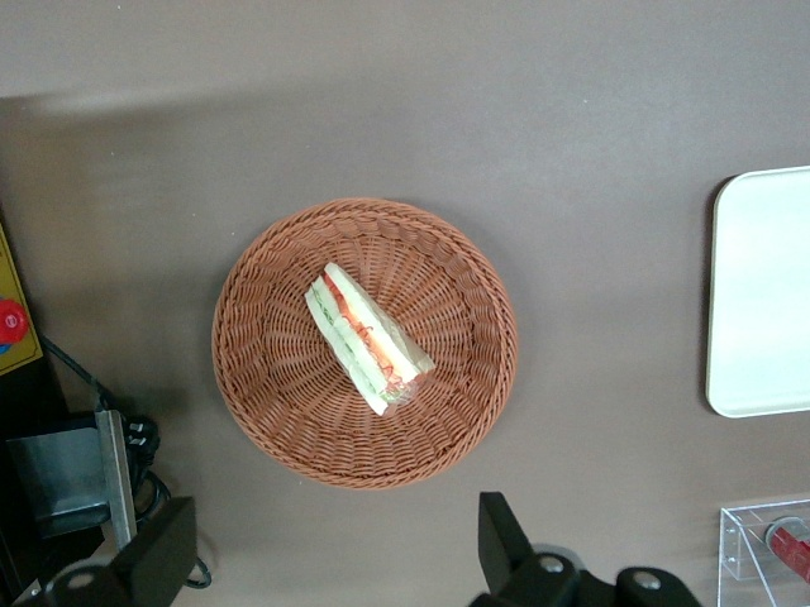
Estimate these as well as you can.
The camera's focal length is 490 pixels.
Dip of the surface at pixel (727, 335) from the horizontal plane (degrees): 0
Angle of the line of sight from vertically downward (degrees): 13
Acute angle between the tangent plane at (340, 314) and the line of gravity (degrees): 44
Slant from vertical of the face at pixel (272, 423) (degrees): 32
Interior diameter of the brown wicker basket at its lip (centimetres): 27
